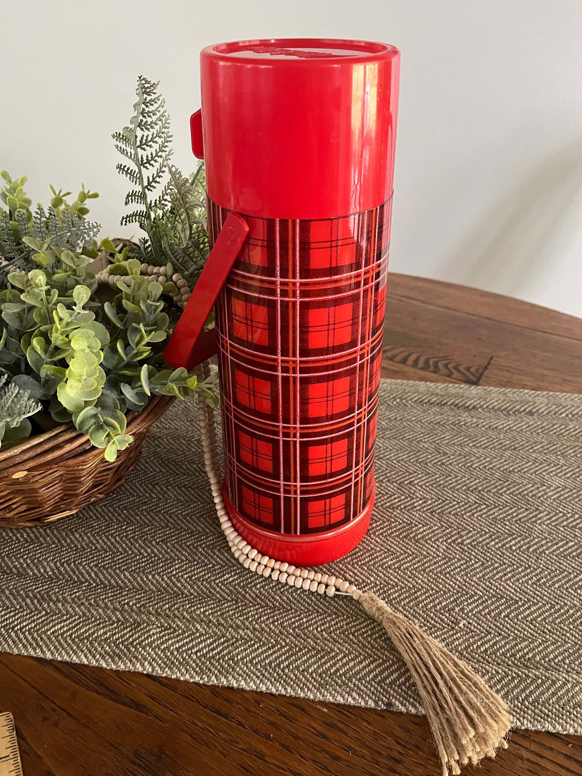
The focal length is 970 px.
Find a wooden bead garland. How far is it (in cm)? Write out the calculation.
Location: (239, 541)
Edges: (197, 368), (330, 597)
Span in pixels = sqrt((330 - 197)^2 + (597 - 368)^2) = 265 px
Actual span ≈ 17.8 cm
Depth = focal length * actual span / span in pixels = 970 * 17.8 / 265 = 65.2 cm
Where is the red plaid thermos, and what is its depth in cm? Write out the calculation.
Location: (297, 280)
Edges: (297, 39), (297, 563)
Span in pixels = 563 - 39 = 524 px
Actual span ≈ 31.3 cm
Depth = focal length * actual span / span in pixels = 970 * 31.3 / 524 = 57.9 cm
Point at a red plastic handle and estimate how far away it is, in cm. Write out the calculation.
Location: (206, 298)
Edges: (176, 368), (238, 216)
Span in pixels = sqrt((238 - 176)^2 + (368 - 216)^2) = 164 px
Actual span ≈ 10.3 cm
Depth = focal length * actual span / span in pixels = 970 * 10.3 / 164 = 60.9 cm
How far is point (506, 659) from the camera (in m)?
0.591
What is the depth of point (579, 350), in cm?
85.1
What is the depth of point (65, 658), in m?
0.587
